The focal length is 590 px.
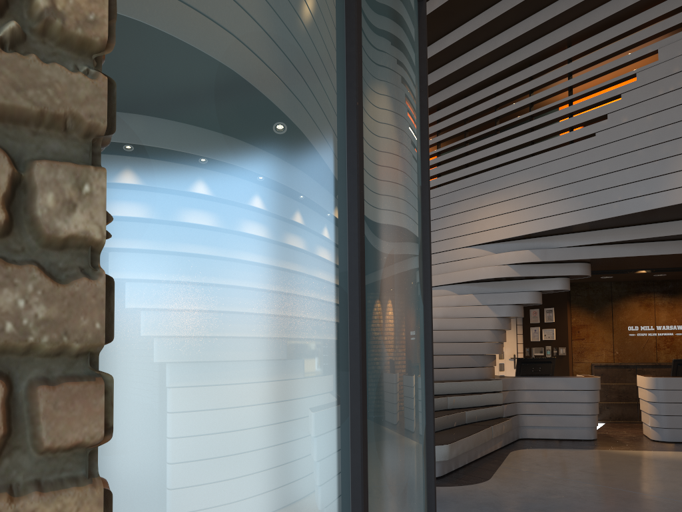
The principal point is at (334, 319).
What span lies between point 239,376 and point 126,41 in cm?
51

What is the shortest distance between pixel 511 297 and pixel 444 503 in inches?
166

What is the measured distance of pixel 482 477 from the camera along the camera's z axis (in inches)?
244

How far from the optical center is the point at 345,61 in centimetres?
118

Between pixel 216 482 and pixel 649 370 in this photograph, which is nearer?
pixel 216 482

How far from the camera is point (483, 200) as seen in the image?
28.2ft

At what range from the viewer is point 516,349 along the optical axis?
1133cm

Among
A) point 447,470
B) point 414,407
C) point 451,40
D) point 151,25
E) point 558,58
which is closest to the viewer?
point 151,25

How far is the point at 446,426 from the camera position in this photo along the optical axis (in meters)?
7.10

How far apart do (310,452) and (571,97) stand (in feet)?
25.4

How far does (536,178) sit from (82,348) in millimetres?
8142

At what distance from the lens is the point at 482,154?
8624 millimetres

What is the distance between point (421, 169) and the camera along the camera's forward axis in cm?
174

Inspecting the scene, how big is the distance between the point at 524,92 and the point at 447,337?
11.6 feet

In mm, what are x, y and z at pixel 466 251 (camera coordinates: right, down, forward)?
(1997, -1034, 8860)

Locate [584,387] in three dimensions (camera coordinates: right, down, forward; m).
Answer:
(3.62, 0.98, 8.50)

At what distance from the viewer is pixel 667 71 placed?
648cm

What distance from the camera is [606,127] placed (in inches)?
278

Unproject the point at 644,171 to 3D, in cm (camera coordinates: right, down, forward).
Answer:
(352, -168, 666)

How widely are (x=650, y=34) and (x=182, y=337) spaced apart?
7.68 meters

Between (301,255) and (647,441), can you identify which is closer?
(301,255)

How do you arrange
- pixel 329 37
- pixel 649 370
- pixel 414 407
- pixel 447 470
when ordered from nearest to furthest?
pixel 329 37 → pixel 414 407 → pixel 447 470 → pixel 649 370

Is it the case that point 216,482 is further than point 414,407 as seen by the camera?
No
